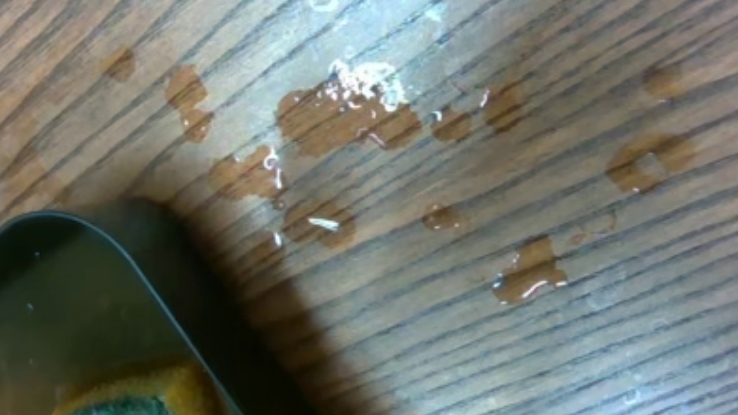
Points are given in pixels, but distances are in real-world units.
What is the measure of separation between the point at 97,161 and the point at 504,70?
123 millimetres

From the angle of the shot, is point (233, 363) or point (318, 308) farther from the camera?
point (318, 308)

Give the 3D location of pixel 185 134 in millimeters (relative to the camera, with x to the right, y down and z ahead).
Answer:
(-55, -22, 179)

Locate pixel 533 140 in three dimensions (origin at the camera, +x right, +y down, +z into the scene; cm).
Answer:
(4.3, -1.8, 16.8)

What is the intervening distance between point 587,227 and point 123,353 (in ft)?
0.493

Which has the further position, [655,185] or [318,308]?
[318,308]

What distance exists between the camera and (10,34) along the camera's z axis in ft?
0.583

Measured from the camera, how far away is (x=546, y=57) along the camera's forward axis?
0.162 metres

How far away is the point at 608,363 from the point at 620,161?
0.195 ft

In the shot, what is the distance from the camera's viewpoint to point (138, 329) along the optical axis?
194mm

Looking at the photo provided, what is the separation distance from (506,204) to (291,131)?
6.4 cm

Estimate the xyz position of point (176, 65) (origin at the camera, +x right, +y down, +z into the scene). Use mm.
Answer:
(-56, -41, 174)

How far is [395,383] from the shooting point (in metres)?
0.192

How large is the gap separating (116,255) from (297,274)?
0.058 metres

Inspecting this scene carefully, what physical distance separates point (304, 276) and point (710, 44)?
123mm

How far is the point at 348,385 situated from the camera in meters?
0.194

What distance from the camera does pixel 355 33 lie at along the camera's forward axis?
0.166 m

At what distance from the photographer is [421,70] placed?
16.6 centimetres

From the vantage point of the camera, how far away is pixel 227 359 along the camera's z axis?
16.4 cm

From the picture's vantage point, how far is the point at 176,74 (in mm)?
175
